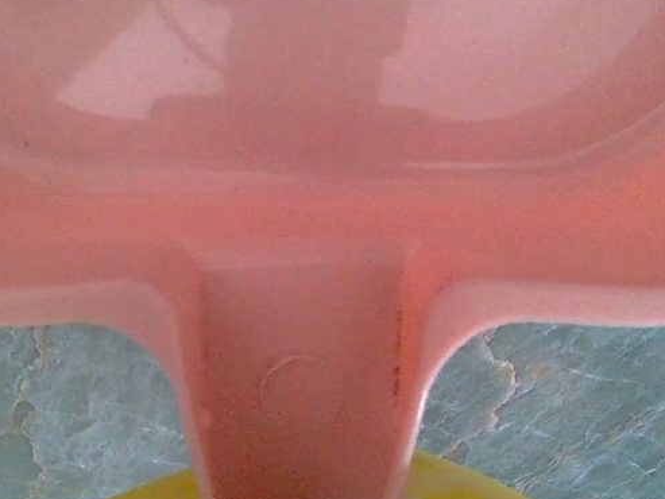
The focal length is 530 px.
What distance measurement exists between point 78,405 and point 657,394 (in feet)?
0.499

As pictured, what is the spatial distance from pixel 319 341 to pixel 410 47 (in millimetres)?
44

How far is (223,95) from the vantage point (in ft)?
0.246

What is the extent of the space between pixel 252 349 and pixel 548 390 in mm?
108

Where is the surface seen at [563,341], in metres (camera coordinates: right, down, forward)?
(0.056, 0.023, 0.132)

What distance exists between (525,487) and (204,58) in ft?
0.517

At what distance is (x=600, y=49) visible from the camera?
0.078 metres

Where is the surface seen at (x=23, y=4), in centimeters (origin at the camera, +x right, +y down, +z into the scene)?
(-4.2, -3.3, 6.9)

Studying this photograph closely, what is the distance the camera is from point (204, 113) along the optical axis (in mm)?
75

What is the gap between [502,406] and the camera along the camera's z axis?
14.3 centimetres

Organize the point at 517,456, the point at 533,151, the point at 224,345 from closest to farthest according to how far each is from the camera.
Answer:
the point at 224,345
the point at 533,151
the point at 517,456

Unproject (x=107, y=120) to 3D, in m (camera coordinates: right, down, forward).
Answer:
(-0.033, -0.019, 0.075)

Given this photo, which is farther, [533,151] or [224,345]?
[533,151]

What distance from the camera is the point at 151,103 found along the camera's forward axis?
7.5cm

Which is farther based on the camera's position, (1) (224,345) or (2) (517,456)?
(2) (517,456)

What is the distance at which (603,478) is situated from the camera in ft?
0.548

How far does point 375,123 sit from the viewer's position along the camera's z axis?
0.258 ft

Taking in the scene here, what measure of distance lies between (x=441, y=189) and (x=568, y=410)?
3.95 inches

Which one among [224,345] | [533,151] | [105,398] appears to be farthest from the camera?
[105,398]

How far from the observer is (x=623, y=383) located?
0.469 ft

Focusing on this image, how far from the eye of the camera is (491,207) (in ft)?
0.239

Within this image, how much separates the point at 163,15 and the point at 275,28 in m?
0.015
